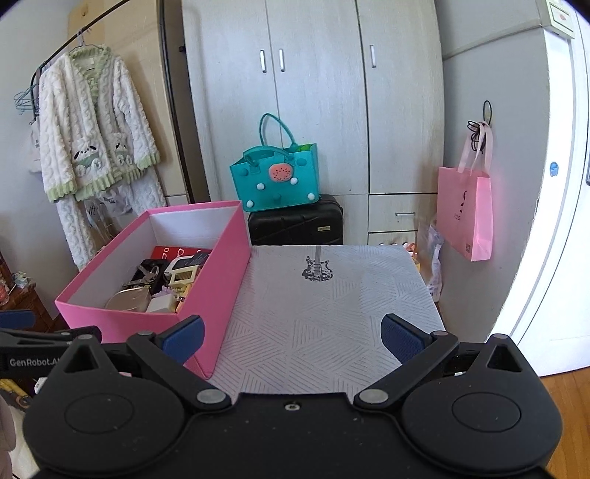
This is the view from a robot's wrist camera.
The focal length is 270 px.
**Of pixel x=299, y=174 and pixel x=525, y=269, which lies nearer to the camera?
1. pixel x=299, y=174 2. pixel x=525, y=269**
2.

**Is the gap between the camera and pixel x=337, y=31 smaller than 40 cm?
1. No 2. Yes**
1.

**camera to pixel x=246, y=369 distance pls
1. 30.6 cm 2. 21.3 cm**
1.

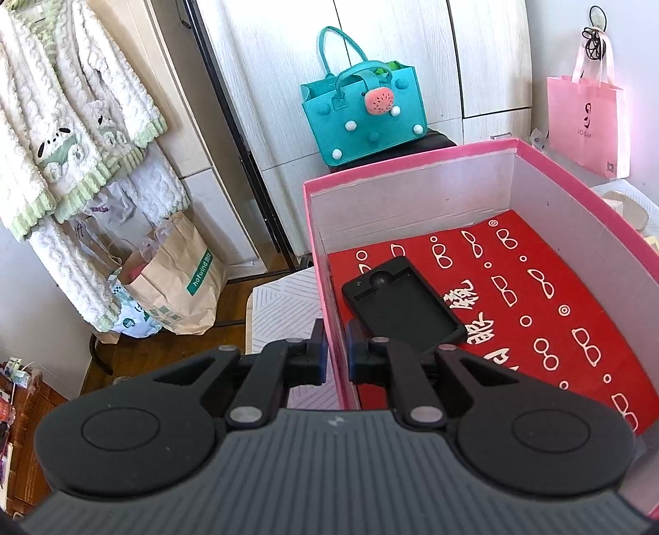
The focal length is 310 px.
**Of pixel x=432, y=210 and pixel x=296, y=247, which lies nearer to the camera?
1. pixel x=432, y=210 2. pixel x=296, y=247**
1.

**Is the gap between the camera and pixel x=468, y=347 smaller than 9.2 cm?
1. No 2. Yes**
1.

**camera to pixel x=438, y=225 distance pls
1. 15.6 cm 2. 53.3 cm 3. 8.4 cm 4. 28.8 cm**
4.

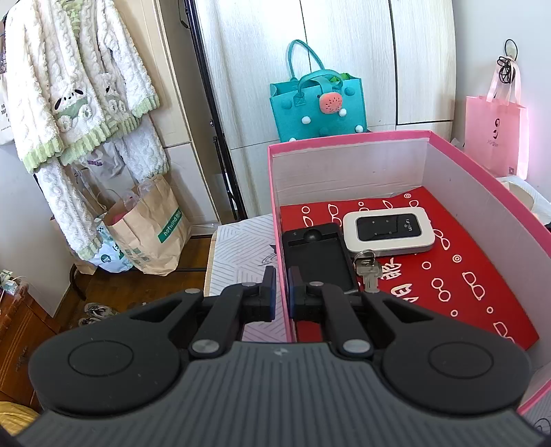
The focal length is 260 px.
**Of pixel x=262, y=135 and pixel x=268, y=39, which lies nearer to the camera?
1. pixel x=268, y=39 2. pixel x=262, y=135**
1.

**Is the gap between the camera and pixel x=373, y=315 smaller than 20 cm?
1. No 2. Yes**
2.

**camera to pixel x=121, y=23 distance pls
1. 36.2 cm 2. 12.8 cm 3. 21.6 cm 4. 60.9 cm**
4.

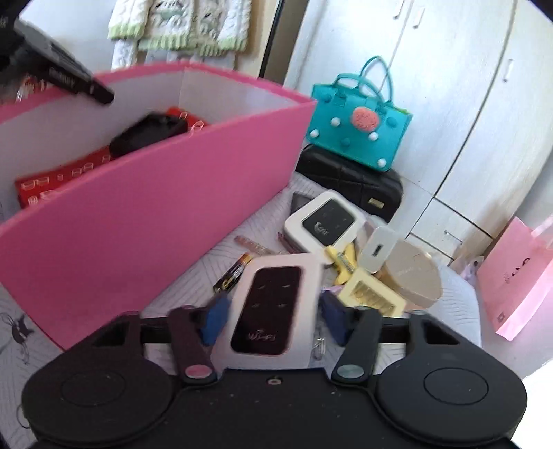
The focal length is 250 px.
**Of pixel x=467, y=365 and pixel x=159, y=57, which lies nearer to the camera?
1. pixel x=467, y=365 2. pixel x=159, y=57**
1.

**Is the gap between the camera and pixel x=380, y=294 smaller than 9.4 cm?
1. Yes 2. No**
2.

**camera to pixel x=408, y=64 distance pls
1. 64.3 cm 2. 38.2 cm**
1.

